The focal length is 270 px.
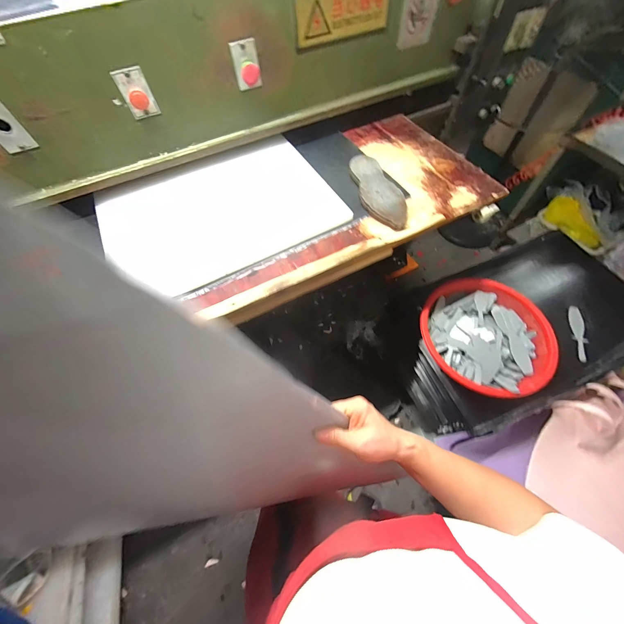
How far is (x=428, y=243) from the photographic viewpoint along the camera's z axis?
1752 millimetres

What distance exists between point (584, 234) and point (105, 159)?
77.60 inches

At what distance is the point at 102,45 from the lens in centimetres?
52.9

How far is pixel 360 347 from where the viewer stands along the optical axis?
1.44 m

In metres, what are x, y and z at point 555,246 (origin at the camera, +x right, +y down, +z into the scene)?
(1.058, -0.284, 1.160)

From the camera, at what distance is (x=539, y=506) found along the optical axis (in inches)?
12.66

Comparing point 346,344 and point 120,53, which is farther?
point 346,344

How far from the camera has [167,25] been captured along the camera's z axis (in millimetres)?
552

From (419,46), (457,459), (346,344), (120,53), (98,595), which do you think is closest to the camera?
(457,459)

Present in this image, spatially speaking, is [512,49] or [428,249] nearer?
[512,49]

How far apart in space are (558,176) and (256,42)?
1601 mm

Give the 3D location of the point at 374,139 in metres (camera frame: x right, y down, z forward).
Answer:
(0.203, -0.558, 0.862)

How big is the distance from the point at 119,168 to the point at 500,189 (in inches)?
39.98

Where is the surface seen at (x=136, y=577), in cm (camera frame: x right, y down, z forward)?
(-66.5, 100.5, 100.9)

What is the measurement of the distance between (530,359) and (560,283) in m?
0.46

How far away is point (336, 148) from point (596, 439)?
4.300ft

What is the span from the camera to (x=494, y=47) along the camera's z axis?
32.56 inches

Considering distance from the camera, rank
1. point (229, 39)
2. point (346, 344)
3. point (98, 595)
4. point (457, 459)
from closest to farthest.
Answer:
point (457, 459) → point (229, 39) → point (98, 595) → point (346, 344)

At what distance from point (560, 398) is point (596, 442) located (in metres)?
0.20

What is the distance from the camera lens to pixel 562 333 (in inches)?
39.30

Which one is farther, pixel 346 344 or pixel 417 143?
pixel 346 344

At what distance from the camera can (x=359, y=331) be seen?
4.771ft

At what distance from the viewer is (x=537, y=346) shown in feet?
2.84
